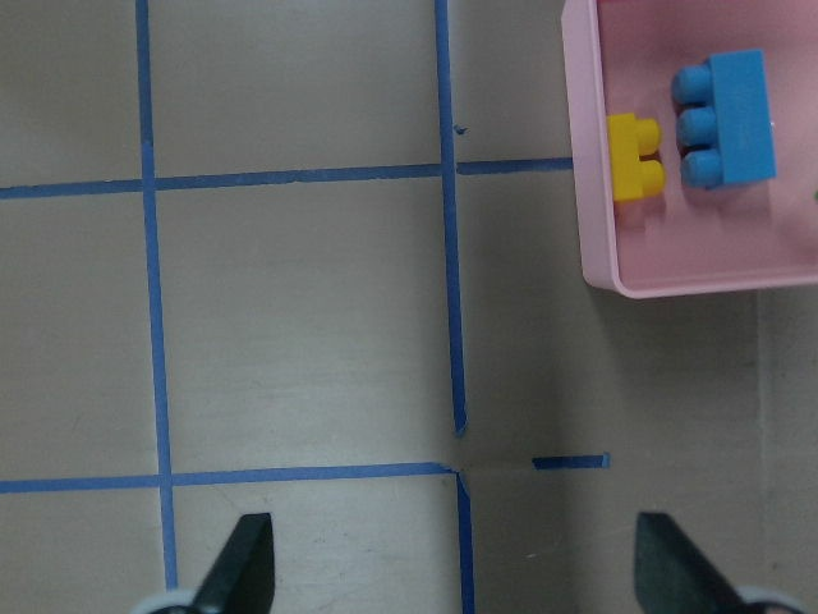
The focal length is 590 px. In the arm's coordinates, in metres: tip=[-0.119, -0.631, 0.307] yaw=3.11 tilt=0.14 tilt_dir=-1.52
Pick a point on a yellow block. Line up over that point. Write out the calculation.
Yellow block: at (634, 137)
Going straight down, the gripper lands at: (436, 392)
Gap right in the picture ≈ 0.146 m
Gap up in the picture ≈ 0.188 m
Picture right, in the arm's axes = (cos(yaw), sin(yaw)) = (cos(3.11), sin(3.11)) = (-1.000, 0.032)
Picture up, in the arm's axes = (-sin(yaw), cos(yaw)) = (-0.032, -1.000)
Move = gap right × picture right + gap up × picture up = 0.146 × (-1.000, 0.032) + 0.188 × (-0.032, -1.000) = (-0.152, -0.183) m
Goal = tip + move = (-0.119, -0.631) + (-0.152, -0.183) = (-0.271, -0.814) m
Length of the move = √((-0.152)² + (-0.183)²) = 0.238 m
Already lined up (within 0.02 m)? 0.238 ≥ 0.02, so no
